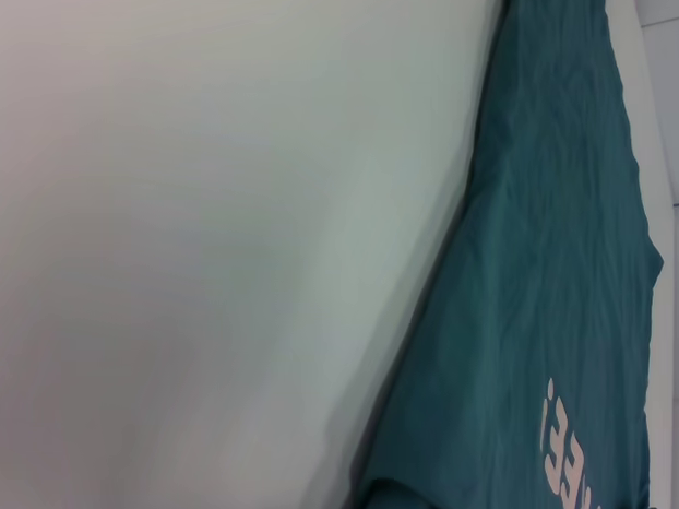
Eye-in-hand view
nearer of the spot at pixel (x=229, y=258) and the spot at pixel (x=61, y=116) = The spot at pixel (x=61, y=116).
distance to the spot at pixel (x=628, y=216) minus distance to the spot at pixel (x=572, y=219) = 221 mm.
closer: the spot at pixel (x=312, y=38) or the spot at pixel (x=447, y=212) = The spot at pixel (x=312, y=38).
depth of the spot at pixel (x=670, y=438) = 920 mm.
3D distance between the spot at pixel (x=229, y=258) and the spot at pixel (x=670, y=438) = 931 mm.
